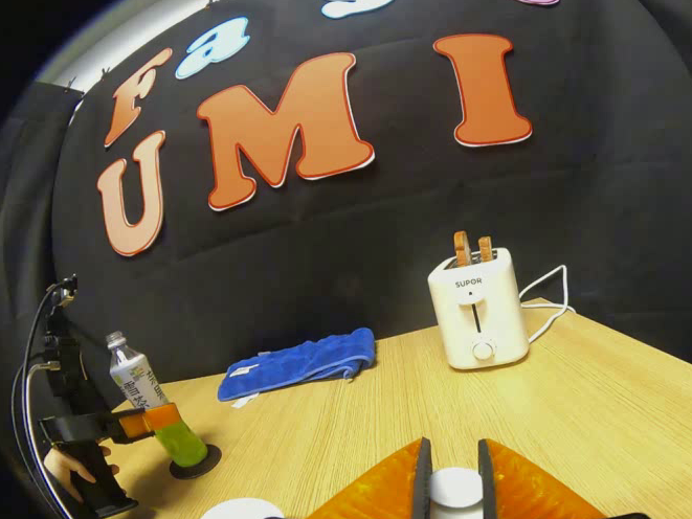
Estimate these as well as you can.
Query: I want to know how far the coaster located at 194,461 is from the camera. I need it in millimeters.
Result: 316
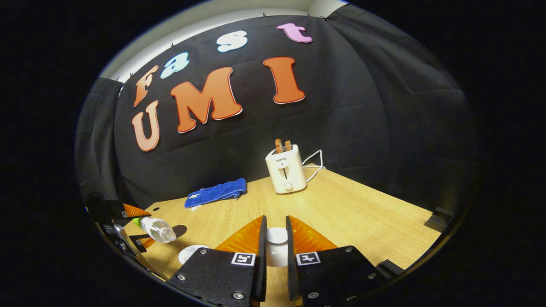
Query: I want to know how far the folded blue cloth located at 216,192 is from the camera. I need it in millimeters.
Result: 570
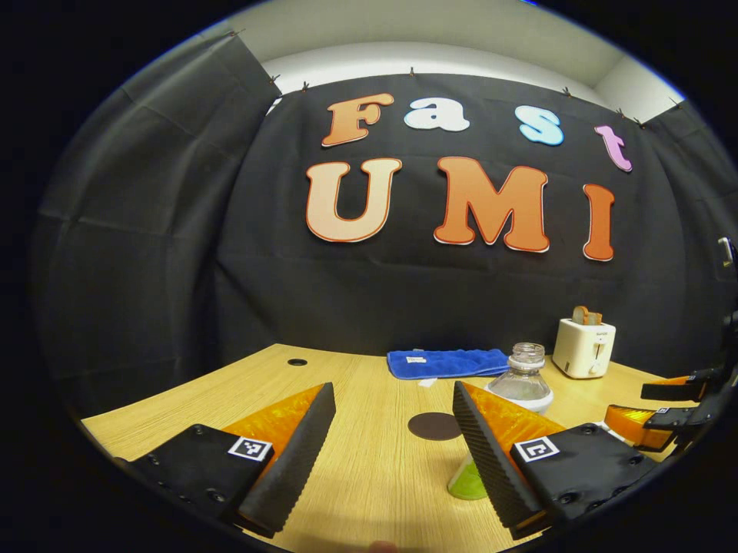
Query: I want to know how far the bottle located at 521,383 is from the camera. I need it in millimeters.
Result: 143
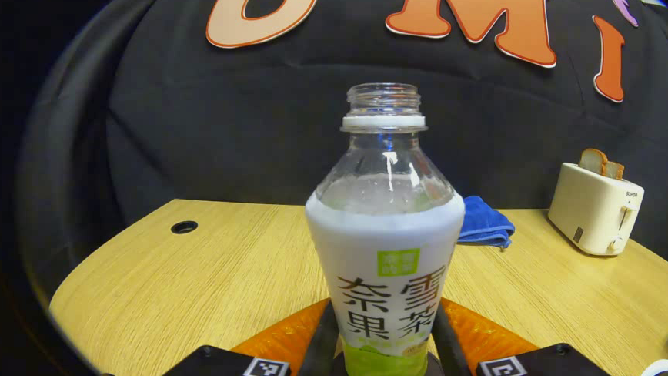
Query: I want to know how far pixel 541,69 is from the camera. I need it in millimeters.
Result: 323
